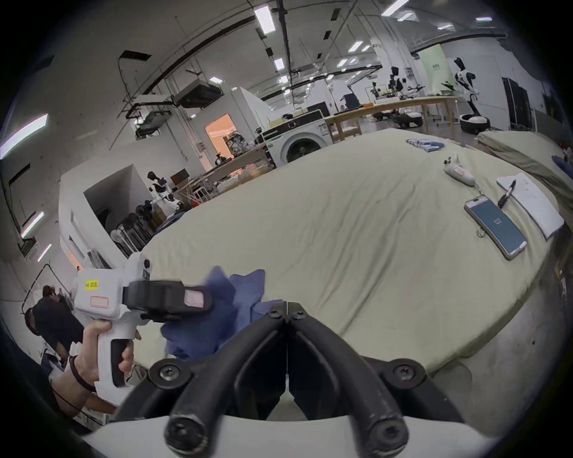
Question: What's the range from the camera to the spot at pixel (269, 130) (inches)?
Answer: 55.0 inches.

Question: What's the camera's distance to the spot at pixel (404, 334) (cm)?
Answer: 14.2 centimeters.

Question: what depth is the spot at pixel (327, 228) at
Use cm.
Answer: 36.3 centimeters.

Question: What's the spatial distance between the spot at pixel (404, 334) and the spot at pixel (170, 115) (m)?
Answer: 7.368 meters.

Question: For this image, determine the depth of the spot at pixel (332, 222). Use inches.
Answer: 14.6 inches.

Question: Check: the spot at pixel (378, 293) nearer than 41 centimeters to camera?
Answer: Yes.

